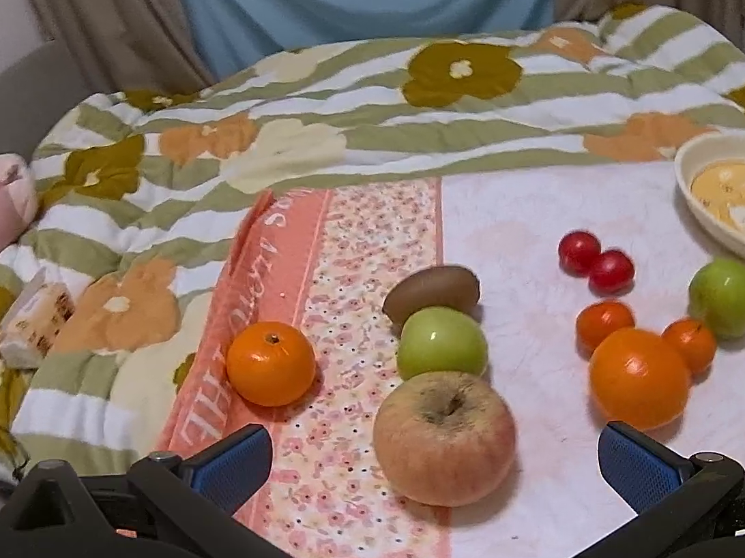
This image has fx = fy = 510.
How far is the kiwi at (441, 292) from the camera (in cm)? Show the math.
True size: about 6.5 cm
Edges: (382, 306), (479, 284)
Size in the image = sqrt((479 - 382)^2 + (306 - 284)^2) = 99 px
Distance from the camera = focal length * true size / size in the image = 510 * 6.5 / 99 = 33.5 cm
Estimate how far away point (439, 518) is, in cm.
25.9
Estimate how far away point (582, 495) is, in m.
0.256
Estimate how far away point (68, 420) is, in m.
0.552
